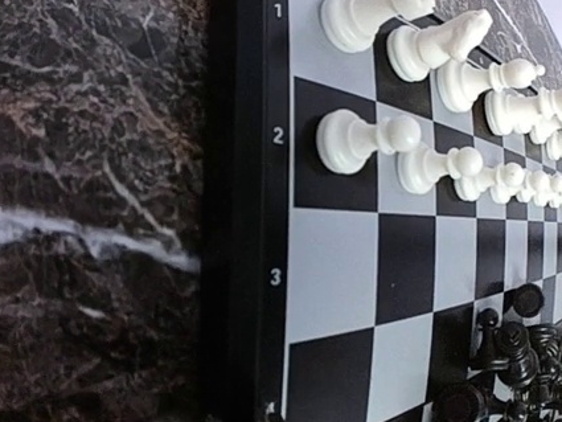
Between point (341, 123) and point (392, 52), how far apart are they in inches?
1.66

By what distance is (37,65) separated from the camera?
0.082 metres

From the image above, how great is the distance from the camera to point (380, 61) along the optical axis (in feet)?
0.442

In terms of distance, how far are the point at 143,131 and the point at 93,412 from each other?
0.065 metres

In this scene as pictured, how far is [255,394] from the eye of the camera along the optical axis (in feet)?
0.318

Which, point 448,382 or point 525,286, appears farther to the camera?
point 525,286

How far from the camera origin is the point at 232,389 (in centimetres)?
9.7

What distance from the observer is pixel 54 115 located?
0.085 m

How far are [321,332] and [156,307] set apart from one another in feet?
0.136

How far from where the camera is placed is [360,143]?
11.3 cm

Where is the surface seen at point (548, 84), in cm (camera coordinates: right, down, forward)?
(21.1, -9.5, 30.5)

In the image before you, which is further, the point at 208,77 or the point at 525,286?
the point at 525,286

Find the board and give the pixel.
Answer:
[413, 270]

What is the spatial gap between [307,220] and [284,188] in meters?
0.010

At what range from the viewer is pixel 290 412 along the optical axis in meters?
0.105

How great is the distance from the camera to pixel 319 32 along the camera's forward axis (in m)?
0.120

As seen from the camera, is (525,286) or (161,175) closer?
(161,175)

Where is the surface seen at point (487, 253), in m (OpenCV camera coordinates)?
(0.084, 0.018, 0.173)
